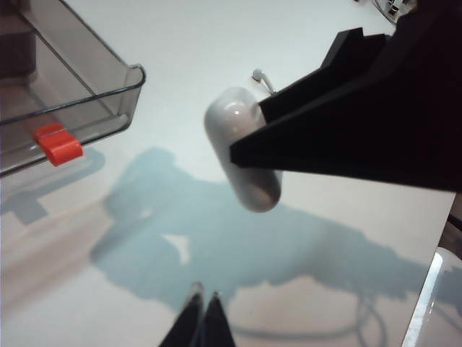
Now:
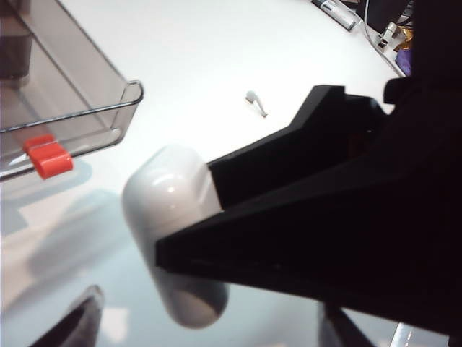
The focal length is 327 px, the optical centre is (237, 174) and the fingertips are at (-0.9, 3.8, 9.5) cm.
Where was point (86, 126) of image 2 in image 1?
[93, 114]
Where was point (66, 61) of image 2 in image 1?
[69, 53]
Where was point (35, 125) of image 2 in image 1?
[42, 113]
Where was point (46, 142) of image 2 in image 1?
[55, 130]
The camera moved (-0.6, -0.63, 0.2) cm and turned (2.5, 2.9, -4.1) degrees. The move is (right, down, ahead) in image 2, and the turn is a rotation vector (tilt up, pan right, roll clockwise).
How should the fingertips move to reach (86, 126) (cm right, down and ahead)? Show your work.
Match in image 1: (93, 114)
Lens distortion: small
Corrected for the turn = (93, 114) rotated by (-2.5, -2.9, 4.1) degrees = (78, 117)
Disparity in y = 117 - 126 = -9 px, too small to triangulate
Depth by eye ≈ 18.2 cm
Right of the camera = (x - centre x) · depth / focal length = (86 - 237) · 18.2 / 327 = -8.4 cm
Down from the camera = (y - centre y) · depth / focal length = (126 - 174) · 18.2 / 327 = -2.7 cm
From the fingertips = (right, down, depth) - fingertips = (-8.4, -2.7, 18.2) - (-0.9, 3.8, 9.5) = (-7.5, -6.5, 8.7) cm
If I closed now, would that point be between the fingertips? no
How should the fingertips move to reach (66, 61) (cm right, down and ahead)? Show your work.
Match in image 1: (69, 53)
Lens distortion: small
Corrected for the turn = (69, 53) rotated by (-2.5, -2.9, 4.1) degrees = (59, 54)
Disparity in x = 59 - 66 = -7 px, too small to triangulate
Depth by eye ≈ 23.2 cm
Right of the camera = (x - centre x) · depth / focal length = (66 - 237) · 23.2 / 327 = -12.1 cm
Down from the camera = (y - centre y) · depth / focal length = (61 - 174) · 23.2 / 327 = -8.0 cm
From the fingertips = (right, down, depth) - fingertips = (-12.1, -8.0, 23.2) - (-0.9, 3.8, 9.5) = (-11.2, -11.8, 13.7) cm
If I closed now, would that point be between the fingertips? no
